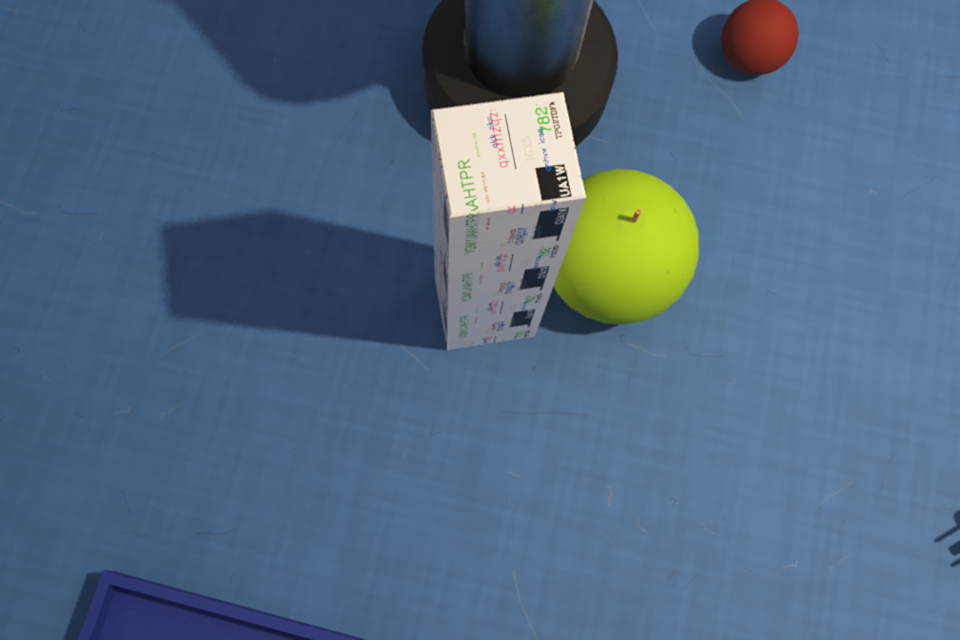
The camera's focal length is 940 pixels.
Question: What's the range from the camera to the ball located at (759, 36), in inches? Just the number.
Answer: 19.0

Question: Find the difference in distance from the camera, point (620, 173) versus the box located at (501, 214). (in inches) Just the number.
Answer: 5.1

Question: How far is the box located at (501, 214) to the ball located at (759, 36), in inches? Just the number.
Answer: 9.9

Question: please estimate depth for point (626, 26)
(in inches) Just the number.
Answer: 20.6

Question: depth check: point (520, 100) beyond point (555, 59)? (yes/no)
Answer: No.

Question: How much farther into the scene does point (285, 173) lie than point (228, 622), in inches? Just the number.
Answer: 2.5

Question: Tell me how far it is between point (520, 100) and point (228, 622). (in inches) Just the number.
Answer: 10.7

